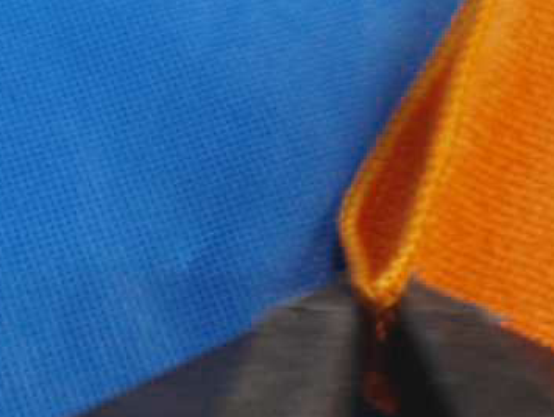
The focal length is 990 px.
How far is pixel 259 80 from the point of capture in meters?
0.18

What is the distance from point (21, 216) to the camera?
168mm

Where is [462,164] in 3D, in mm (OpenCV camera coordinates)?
(32, -8, 172)

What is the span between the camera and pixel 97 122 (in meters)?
0.17

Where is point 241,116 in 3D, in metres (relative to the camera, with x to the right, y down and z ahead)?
(-0.006, -0.016, 0.174)

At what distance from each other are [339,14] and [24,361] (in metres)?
0.08

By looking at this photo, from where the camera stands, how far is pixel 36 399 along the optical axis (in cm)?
15.6

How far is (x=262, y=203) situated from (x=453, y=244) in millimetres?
33

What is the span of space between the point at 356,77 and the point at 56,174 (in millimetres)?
54

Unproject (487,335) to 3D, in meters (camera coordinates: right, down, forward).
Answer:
(0.024, 0.014, 0.110)

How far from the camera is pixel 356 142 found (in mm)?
170

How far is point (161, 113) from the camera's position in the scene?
175 mm

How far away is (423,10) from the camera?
0.18 meters

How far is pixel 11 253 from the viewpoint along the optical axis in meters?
0.17

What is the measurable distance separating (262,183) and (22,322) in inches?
1.77

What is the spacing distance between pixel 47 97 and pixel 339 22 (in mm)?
54

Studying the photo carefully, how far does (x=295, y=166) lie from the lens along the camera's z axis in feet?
0.55
